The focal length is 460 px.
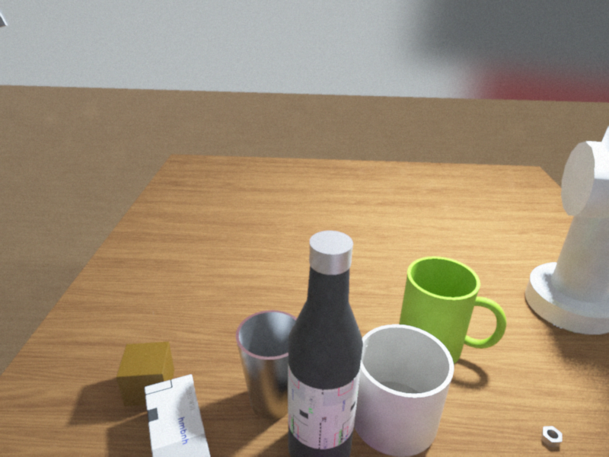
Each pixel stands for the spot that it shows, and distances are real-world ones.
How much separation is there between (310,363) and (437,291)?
10.49 inches

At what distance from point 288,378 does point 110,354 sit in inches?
10.31

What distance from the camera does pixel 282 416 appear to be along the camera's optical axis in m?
0.463

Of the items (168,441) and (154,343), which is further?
(154,343)

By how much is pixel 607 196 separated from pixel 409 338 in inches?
10.35

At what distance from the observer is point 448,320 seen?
0.484 metres

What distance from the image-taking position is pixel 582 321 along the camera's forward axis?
56.0 cm

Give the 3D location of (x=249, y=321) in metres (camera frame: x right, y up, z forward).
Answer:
(-0.054, -0.091, 0.448)

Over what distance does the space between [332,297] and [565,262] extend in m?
0.396

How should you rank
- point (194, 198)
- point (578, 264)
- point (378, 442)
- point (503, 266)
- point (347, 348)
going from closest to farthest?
point (347, 348) < point (378, 442) < point (578, 264) < point (503, 266) < point (194, 198)

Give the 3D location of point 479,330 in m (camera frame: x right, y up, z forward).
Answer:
(0.220, -0.129, 0.575)

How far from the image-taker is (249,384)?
44.0 cm

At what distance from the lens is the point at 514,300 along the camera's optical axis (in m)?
0.627

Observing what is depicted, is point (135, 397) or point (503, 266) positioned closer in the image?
point (135, 397)

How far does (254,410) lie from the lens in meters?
0.465

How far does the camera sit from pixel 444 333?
1.622 ft

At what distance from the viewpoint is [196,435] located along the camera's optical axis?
403 millimetres
